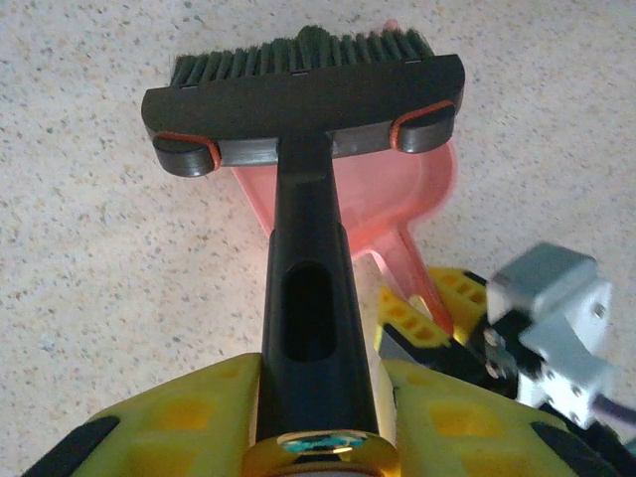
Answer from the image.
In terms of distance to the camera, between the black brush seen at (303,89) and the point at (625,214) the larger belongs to the point at (625,214).
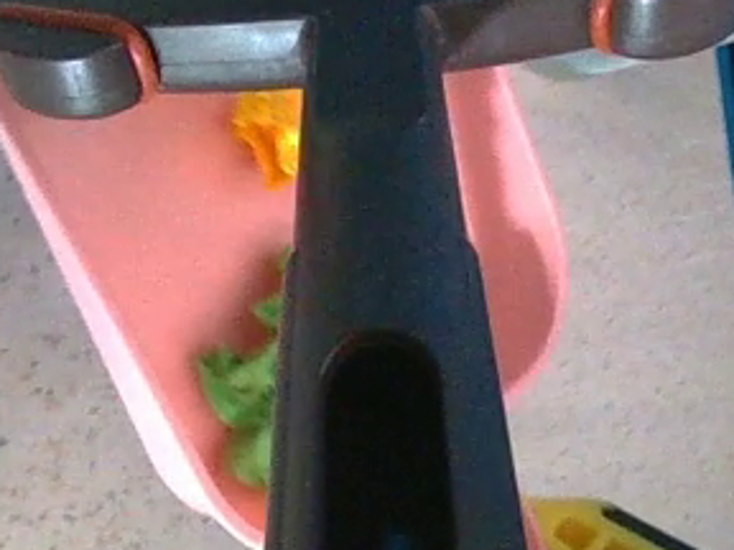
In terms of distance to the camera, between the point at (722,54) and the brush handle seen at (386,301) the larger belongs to the point at (722,54).
